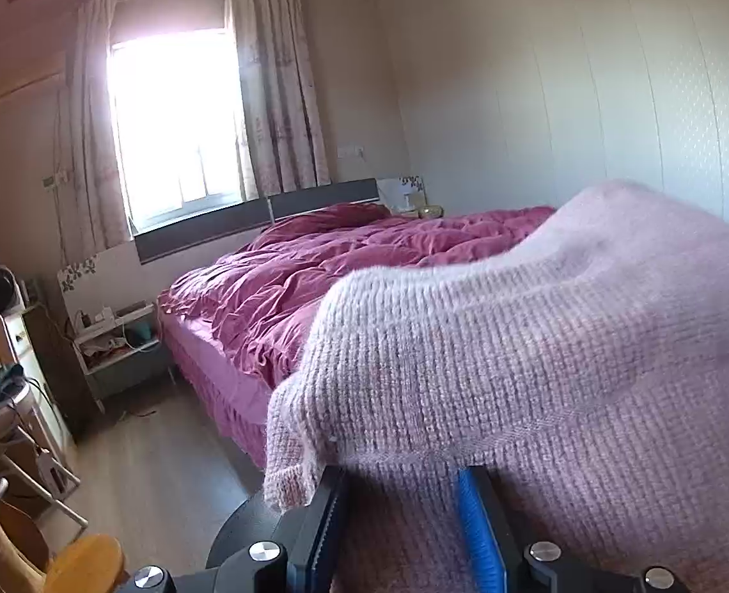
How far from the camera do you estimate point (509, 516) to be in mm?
79

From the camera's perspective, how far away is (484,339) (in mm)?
121

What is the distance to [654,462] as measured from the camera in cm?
8.5

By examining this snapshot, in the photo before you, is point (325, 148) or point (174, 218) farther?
point (325, 148)

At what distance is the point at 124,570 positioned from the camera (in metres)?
0.512

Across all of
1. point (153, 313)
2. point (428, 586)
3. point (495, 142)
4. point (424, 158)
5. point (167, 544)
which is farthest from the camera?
point (424, 158)

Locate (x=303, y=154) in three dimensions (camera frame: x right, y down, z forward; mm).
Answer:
(-468, -1082, 2823)

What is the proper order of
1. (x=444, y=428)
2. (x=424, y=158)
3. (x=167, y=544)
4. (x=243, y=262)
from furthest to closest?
(x=424, y=158) > (x=243, y=262) > (x=167, y=544) > (x=444, y=428)

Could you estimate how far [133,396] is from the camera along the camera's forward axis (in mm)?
1937

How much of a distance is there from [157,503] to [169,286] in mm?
1511

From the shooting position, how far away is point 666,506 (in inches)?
2.99

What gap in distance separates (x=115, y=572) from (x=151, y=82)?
2758mm

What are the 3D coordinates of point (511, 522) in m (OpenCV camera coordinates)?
(0.034, 0.052, 0.076)

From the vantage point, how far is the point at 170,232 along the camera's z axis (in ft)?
7.337

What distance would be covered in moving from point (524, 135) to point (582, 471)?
292.9 centimetres

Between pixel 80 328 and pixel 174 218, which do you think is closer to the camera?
pixel 80 328

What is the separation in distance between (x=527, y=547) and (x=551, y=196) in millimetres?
2850

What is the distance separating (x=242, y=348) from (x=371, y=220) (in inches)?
72.49

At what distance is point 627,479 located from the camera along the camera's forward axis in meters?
0.084

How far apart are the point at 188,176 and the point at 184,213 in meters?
0.261

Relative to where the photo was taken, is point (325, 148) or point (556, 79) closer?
point (556, 79)

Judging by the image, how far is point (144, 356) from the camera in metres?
1.977

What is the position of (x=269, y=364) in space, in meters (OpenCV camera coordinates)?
(-0.179, 0.122, 0.716)
